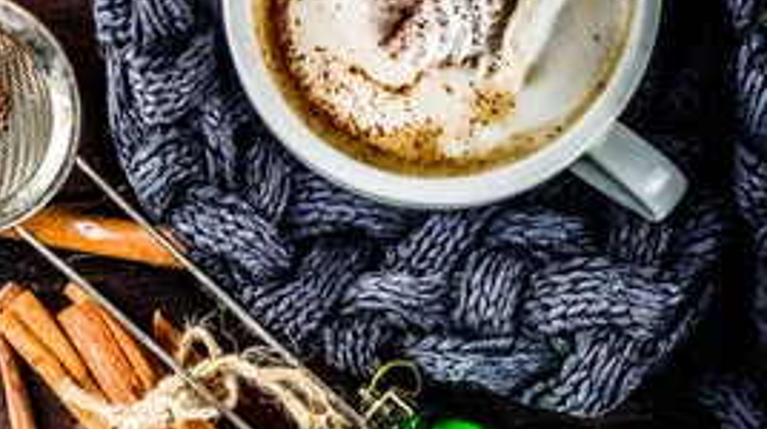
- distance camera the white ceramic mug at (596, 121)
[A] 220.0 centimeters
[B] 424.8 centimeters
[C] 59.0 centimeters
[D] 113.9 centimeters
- C
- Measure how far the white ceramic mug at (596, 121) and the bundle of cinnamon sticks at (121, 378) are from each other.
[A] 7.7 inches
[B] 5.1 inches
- B
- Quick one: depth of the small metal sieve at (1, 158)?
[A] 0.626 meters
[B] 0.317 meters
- A
